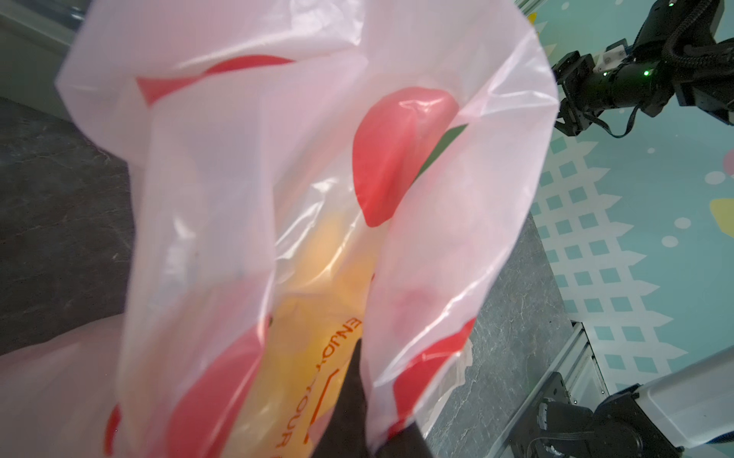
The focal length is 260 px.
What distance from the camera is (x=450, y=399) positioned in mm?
316

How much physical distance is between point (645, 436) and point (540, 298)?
0.814 feet

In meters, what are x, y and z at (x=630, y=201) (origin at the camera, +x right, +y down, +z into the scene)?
(0.550, -0.041, 0.540)

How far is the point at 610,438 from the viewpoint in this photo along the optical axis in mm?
328

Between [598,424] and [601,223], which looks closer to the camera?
[598,424]

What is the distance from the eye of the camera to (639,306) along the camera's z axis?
21.37 inches

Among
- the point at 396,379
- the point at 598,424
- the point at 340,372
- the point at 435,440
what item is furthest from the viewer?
the point at 598,424

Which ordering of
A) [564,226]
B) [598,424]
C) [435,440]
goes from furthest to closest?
[564,226]
[598,424]
[435,440]

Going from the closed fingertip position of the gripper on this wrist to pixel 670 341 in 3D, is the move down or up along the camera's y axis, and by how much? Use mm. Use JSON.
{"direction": "down", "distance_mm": 175}

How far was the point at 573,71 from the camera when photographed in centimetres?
41.7

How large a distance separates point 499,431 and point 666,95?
0.475 m

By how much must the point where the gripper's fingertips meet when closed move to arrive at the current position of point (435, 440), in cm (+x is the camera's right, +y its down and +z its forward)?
(7.2, 17.9, 19.1)

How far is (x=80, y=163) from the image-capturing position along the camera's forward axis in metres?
0.181

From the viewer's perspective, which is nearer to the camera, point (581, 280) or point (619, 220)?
point (619, 220)

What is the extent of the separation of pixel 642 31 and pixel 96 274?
2.142 feet

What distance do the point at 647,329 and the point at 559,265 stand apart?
0.187 m

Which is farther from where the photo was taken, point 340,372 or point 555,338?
point 555,338

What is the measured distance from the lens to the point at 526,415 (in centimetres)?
39.3

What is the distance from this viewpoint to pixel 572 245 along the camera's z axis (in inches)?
24.65

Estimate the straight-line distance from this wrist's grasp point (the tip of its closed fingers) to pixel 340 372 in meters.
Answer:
0.069

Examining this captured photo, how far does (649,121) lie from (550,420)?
566mm

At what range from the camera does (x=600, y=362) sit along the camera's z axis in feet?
1.984

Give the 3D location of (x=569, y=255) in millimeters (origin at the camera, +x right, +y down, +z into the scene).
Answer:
(491, 77, 634)

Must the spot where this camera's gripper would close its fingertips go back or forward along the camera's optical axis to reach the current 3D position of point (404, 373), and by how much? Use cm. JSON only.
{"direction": "back", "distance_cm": 2.2}

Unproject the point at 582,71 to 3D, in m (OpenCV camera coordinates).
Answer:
(0.346, -0.232, 0.418)

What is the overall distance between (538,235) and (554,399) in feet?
1.113

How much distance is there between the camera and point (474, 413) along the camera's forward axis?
33.5 cm
